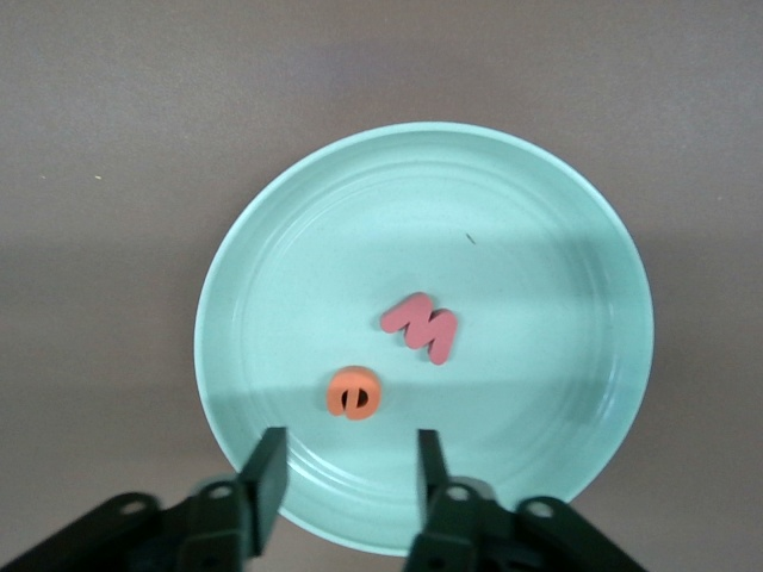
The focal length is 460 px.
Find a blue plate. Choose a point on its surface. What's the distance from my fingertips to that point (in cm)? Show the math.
Where the fingertips would meet: at (354, 455), depth ≈ 16.4 cm
Blue plate: at (465, 215), depth ≈ 20.5 cm
Ahead = object depth − fingertip depth = 20.5 − 16.4 = 4.1 cm
Right of the fingertips ≈ 4.7 cm
Down from the fingertips ≈ -9.2 cm
Distance = √(ahead² + right² + down²) = √(4.1² + 4.7² + (-9.2)²) = 11.1 cm
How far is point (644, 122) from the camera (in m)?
0.20
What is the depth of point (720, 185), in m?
0.21
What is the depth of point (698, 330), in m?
0.23
